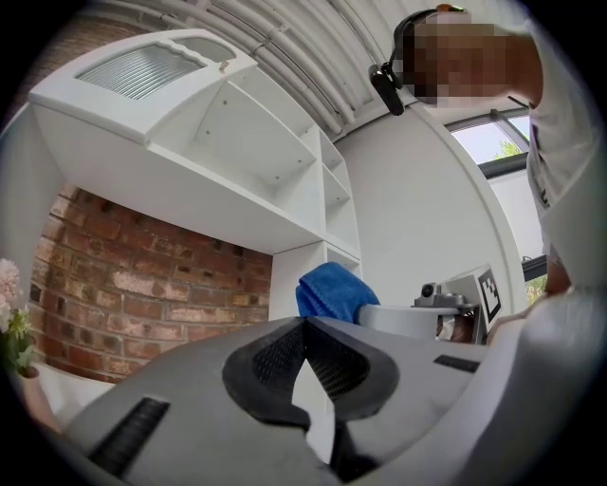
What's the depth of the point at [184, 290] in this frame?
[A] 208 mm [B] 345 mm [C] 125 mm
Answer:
B
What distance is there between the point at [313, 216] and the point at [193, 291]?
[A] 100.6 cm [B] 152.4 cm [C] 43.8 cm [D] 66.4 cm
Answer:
C
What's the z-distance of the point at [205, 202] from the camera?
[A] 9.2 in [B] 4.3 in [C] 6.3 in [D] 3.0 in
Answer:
A
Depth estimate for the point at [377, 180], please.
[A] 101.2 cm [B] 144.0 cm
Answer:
A
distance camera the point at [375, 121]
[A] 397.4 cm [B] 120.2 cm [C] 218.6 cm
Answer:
B
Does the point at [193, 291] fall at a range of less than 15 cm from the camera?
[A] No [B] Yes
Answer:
A
